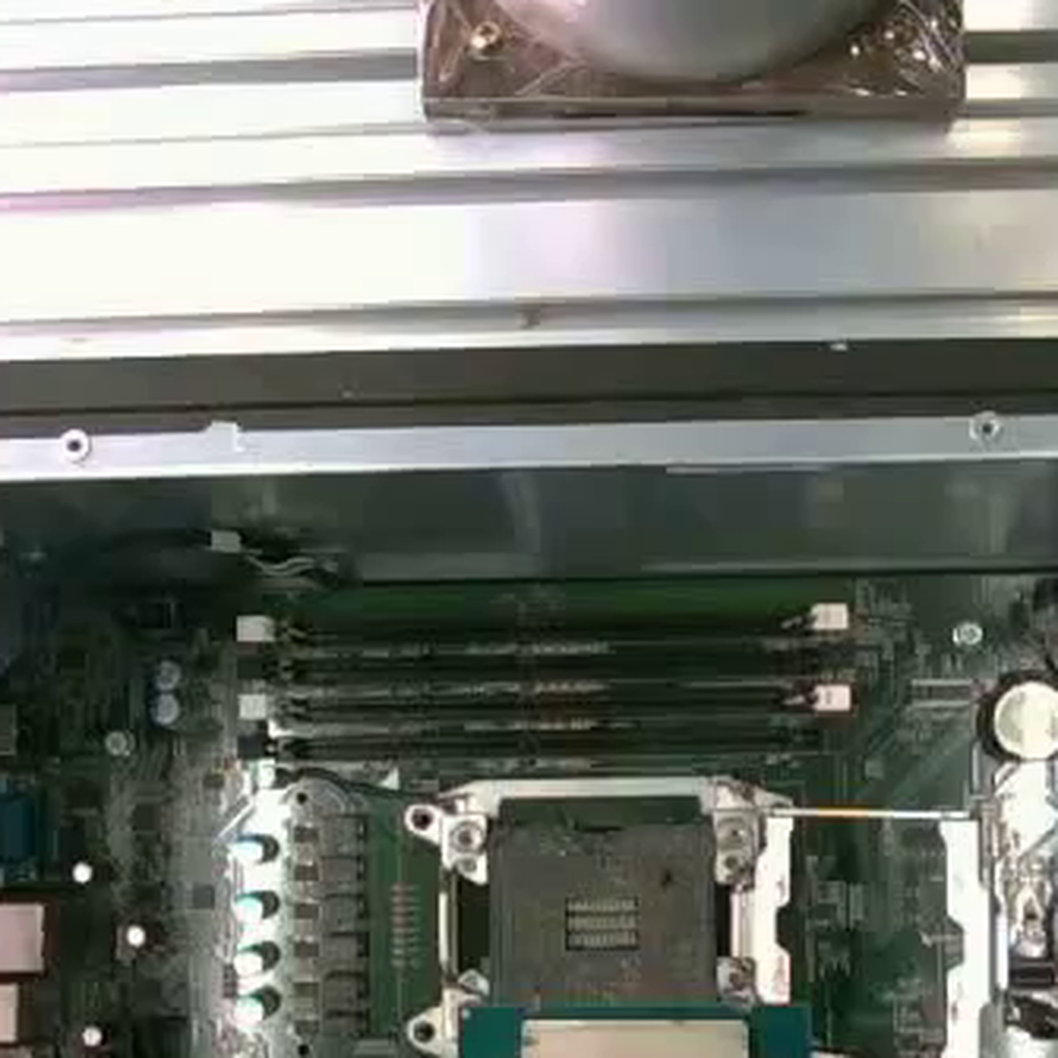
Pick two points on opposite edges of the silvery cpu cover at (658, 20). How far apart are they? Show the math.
Physical size ≈ 15.6 cm
Edge pixels: (424, 20), (961, 20)
Size in pixels = 961 - 424 = 537 px
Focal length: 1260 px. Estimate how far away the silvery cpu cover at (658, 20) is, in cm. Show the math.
Depth = focal length * physical size / size in pixels = 1260 * 15.6 / 537 = 36.6 cm
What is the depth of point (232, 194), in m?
0.373
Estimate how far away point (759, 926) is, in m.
0.322
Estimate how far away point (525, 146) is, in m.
0.372
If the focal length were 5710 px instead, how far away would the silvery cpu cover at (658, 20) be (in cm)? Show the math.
Depth = focal length * physical size / size in pixels = 5710 * 15.6 / 537 = 165.9 cm
